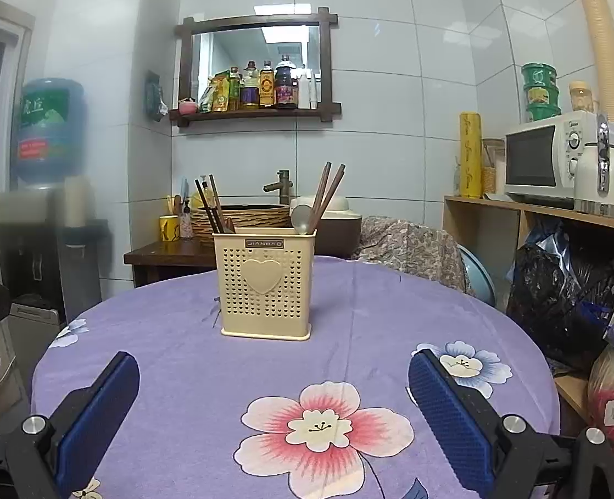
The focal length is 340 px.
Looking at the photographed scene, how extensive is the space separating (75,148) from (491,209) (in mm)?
1703

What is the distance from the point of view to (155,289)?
674mm

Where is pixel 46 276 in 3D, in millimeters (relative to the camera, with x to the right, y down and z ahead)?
(-869, 86, 886)

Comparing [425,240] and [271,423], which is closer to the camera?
[271,423]

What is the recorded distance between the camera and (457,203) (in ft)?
4.78

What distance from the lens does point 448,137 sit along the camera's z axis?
142.7 centimetres

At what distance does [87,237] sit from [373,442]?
3.477ft

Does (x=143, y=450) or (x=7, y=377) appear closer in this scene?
(x=143, y=450)

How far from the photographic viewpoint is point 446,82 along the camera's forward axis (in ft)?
4.52

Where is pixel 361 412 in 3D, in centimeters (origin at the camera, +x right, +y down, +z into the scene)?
(5.9, 16.4, 31.3)

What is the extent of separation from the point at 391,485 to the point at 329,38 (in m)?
1.60

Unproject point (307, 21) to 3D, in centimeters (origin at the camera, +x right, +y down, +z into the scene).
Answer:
(2.7, -104.7, 130.4)

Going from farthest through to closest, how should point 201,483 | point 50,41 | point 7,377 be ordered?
point 50,41, point 7,377, point 201,483

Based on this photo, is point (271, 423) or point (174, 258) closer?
point (271, 423)

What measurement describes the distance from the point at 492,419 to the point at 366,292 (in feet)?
2.01

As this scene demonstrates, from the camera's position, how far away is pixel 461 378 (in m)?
0.37

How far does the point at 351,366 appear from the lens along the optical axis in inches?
15.94

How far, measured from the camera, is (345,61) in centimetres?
137.4

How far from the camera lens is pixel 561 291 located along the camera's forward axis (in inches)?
24.82

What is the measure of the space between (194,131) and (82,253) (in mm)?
777

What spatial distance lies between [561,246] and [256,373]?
2.661 ft

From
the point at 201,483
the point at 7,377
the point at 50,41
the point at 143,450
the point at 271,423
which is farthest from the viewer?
the point at 50,41

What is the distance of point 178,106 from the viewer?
1.34m
